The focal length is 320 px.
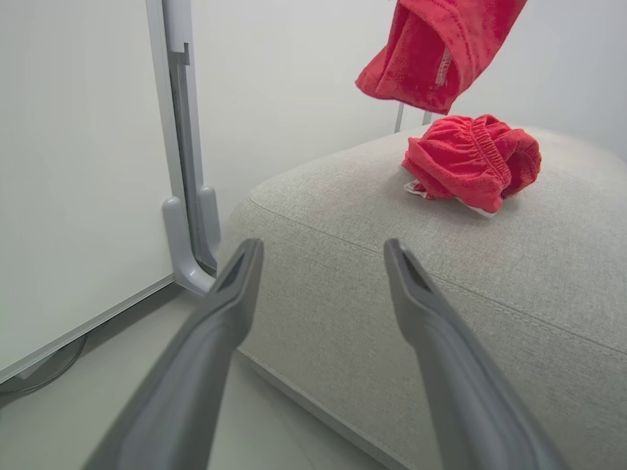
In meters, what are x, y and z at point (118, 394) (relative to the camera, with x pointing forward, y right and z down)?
(0.535, -0.316, 0.260)

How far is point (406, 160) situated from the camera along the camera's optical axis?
13.60 inches

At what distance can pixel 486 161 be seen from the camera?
30.0 centimetres

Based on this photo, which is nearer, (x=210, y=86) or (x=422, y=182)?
(x=422, y=182)

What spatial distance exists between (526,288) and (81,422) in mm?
623

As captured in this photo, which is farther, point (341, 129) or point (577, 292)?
point (341, 129)

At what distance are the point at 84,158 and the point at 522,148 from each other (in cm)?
56.8

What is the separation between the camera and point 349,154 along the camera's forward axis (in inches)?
20.32

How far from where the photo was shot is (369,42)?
0.991 metres

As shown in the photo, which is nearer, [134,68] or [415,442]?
[415,442]

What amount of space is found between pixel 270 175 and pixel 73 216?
443 millimetres

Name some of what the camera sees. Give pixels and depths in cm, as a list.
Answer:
- shorts (472, 159): 30.6 cm
- seat (503, 281): 25.9 cm

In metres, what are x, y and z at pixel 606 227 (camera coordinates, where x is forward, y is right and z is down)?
(0.309, 0.309, -0.008)

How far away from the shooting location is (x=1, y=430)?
472mm

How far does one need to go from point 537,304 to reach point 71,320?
646mm

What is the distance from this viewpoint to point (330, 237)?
33.5cm

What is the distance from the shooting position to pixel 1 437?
464mm

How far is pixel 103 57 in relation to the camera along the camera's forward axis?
0.447 meters
